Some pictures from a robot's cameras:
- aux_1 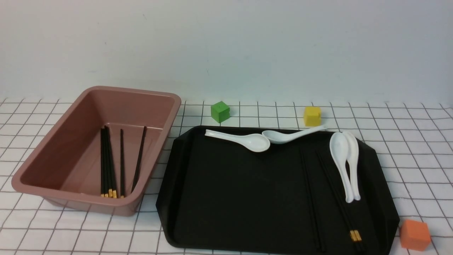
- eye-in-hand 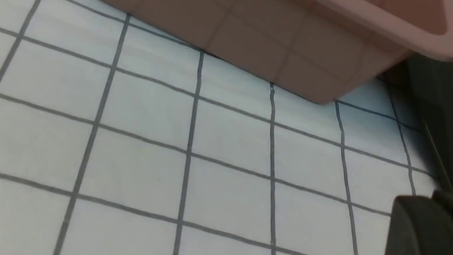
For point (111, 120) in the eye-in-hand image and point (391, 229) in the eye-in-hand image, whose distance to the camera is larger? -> Point (111, 120) in the eye-in-hand image.
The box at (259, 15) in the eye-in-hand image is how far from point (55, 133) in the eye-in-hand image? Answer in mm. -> 119 millimetres.
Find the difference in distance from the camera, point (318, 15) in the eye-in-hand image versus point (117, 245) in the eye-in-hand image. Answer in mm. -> 43 millimetres.
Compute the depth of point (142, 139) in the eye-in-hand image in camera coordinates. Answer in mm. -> 259 millimetres.
